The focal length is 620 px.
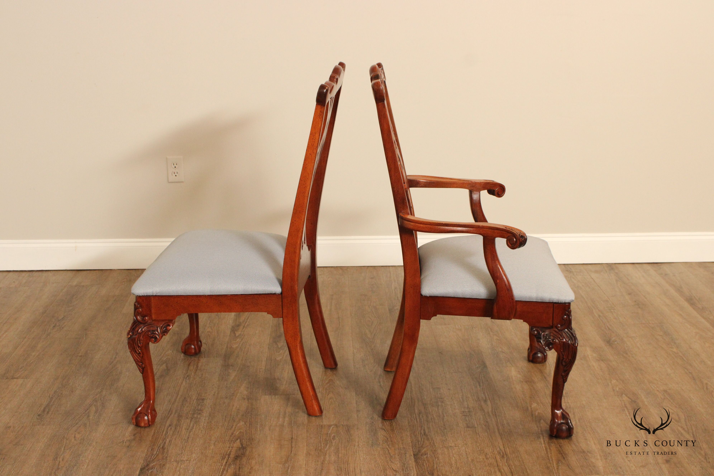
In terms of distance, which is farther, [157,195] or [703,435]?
[157,195]

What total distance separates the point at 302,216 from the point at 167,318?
1.51 feet

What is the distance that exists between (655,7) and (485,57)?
2.43 feet

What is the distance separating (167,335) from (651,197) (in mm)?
2208

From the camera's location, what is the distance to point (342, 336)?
88.4 inches

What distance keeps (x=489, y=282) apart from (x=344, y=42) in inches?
55.4

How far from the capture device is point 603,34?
262cm

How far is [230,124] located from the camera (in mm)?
2686

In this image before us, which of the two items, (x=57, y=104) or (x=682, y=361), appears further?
(x=57, y=104)

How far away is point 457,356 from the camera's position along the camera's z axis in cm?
211

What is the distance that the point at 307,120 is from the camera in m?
2.68

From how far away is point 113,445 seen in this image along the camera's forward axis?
1647 mm

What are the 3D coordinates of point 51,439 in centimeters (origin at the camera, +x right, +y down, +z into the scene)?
(-82, 54, 167)

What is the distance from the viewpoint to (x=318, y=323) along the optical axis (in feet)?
6.52

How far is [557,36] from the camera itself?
103 inches

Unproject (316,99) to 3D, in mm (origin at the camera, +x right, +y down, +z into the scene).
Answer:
(-99, -339, 1513)

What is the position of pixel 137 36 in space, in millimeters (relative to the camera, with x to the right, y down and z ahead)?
(-908, -836, 2564)

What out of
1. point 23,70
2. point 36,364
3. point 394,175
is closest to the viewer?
point 394,175

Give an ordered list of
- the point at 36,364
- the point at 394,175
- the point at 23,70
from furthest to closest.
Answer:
1. the point at 23,70
2. the point at 36,364
3. the point at 394,175

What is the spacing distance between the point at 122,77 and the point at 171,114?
0.24 metres

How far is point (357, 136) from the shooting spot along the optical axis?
270 centimetres

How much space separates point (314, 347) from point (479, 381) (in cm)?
58
